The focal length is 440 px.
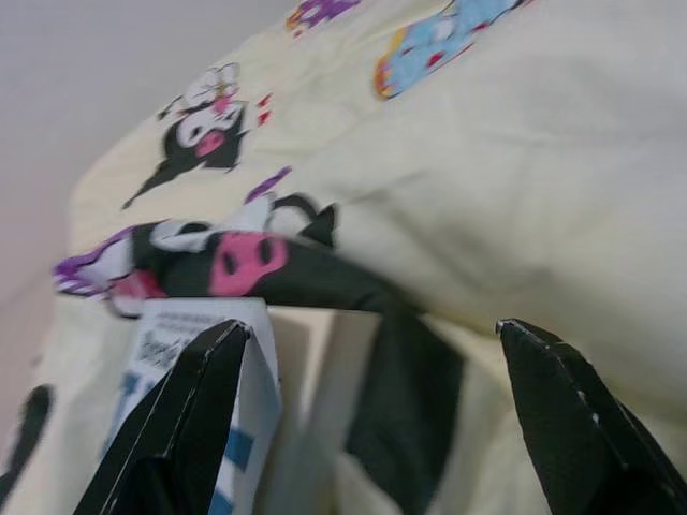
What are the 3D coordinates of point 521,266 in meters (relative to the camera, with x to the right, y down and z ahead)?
(0.051, 0.003, 0.129)

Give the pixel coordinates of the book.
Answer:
(172,359)

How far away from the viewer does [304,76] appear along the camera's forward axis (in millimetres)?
586

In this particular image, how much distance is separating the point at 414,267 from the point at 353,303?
0.086ft

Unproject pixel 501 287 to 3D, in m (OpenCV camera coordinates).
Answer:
(0.049, 0.009, 0.139)

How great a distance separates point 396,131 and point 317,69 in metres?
0.447

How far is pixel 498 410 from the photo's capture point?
156mm

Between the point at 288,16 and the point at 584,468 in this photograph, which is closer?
the point at 584,468

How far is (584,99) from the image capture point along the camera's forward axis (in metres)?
0.141

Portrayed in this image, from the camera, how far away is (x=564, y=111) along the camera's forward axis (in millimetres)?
143

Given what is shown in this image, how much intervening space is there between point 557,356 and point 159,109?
76.1 centimetres

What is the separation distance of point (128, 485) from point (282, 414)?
2.23 inches

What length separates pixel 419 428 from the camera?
123mm

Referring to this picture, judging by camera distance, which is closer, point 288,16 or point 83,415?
point 83,415

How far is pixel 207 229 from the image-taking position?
19.9 cm

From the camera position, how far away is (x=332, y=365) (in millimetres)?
122

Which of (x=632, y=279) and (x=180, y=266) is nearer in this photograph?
(x=632, y=279)

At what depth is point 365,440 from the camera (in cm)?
12.2
